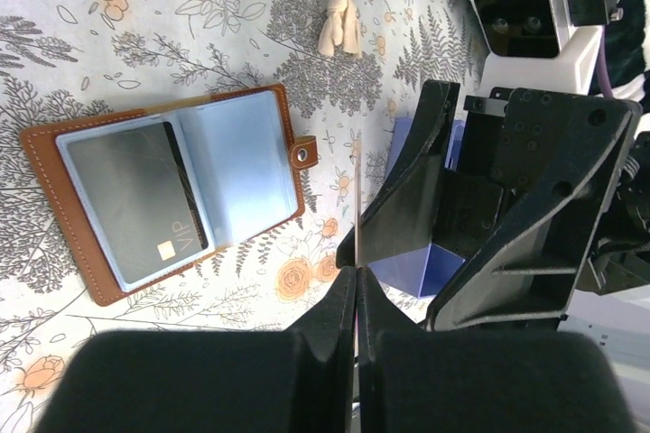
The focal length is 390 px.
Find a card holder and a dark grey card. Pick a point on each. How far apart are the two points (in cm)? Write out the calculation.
Card holder: at (169, 178), depth ≈ 23.2 cm
Dark grey card: at (129, 164), depth ≈ 21.5 cm
Gap in the image plane ≈ 1.5 cm
Depth gap = 23.2 − 21.5 = 1.7 cm
Straight-line distance = √(gap in the image plane² + depth gap²) = √(1.5² + 1.7²) = 2.3 cm
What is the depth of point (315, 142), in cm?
30.3
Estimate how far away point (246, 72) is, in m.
0.264
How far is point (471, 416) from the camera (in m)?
0.029
